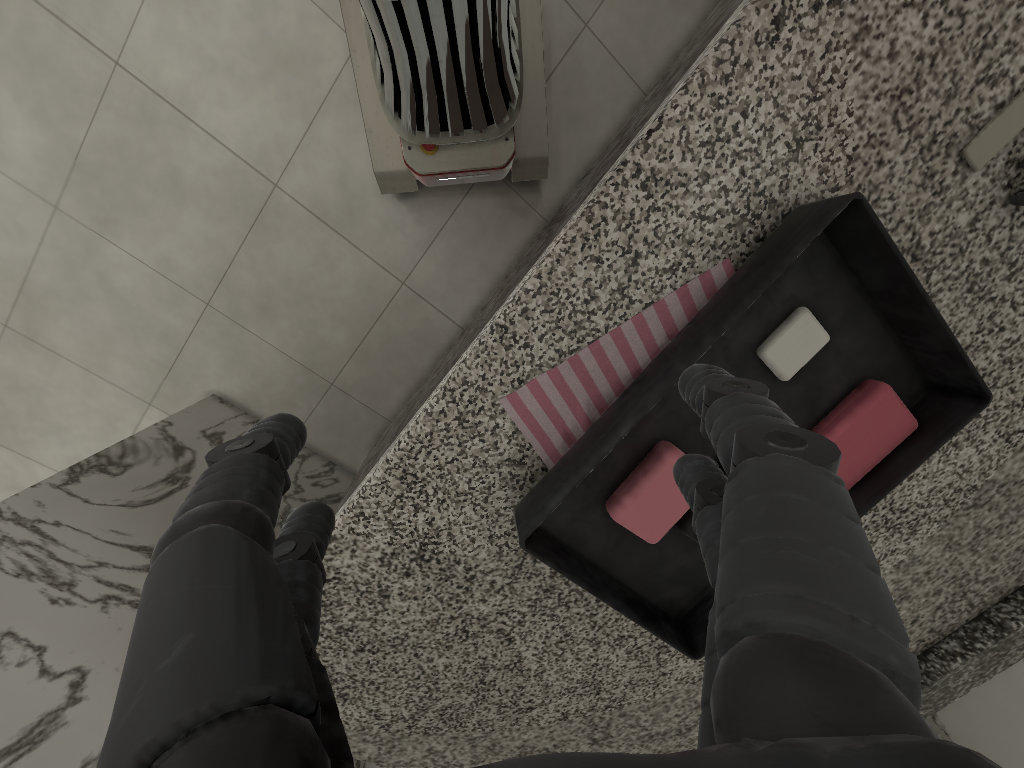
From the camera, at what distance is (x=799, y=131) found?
38.0 centimetres

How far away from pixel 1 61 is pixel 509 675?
1.926 m

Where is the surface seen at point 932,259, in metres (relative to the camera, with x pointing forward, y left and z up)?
(0.437, -0.511, 0.151)

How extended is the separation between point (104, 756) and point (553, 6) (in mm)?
1442

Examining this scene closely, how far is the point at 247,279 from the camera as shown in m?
1.157

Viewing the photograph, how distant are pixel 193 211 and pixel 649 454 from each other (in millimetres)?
1434

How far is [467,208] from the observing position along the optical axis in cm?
113.6

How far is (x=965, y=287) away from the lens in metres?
0.452

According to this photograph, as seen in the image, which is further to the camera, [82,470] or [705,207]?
[82,470]

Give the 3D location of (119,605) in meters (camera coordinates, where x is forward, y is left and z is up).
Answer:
(0.707, 0.773, -0.436)

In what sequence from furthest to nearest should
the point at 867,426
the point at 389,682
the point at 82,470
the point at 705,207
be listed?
the point at 82,470
the point at 389,682
the point at 867,426
the point at 705,207

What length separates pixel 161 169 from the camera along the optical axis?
41.08 inches

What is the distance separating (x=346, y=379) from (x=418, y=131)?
32.31 inches

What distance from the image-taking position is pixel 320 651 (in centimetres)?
57.8

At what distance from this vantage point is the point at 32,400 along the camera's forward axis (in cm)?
123.4

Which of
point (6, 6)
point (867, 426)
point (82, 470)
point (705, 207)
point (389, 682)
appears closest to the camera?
point (705, 207)

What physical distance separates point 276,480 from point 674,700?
2.995 ft

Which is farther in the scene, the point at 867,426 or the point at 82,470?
the point at 82,470

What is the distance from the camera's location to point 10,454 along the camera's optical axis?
1.291 metres

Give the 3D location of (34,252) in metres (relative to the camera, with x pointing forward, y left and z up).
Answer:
(1.089, 1.448, 0.399)

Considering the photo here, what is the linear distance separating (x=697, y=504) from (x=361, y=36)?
48.95 inches

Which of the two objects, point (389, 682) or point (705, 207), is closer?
point (705, 207)

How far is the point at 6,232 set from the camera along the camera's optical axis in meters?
1.067
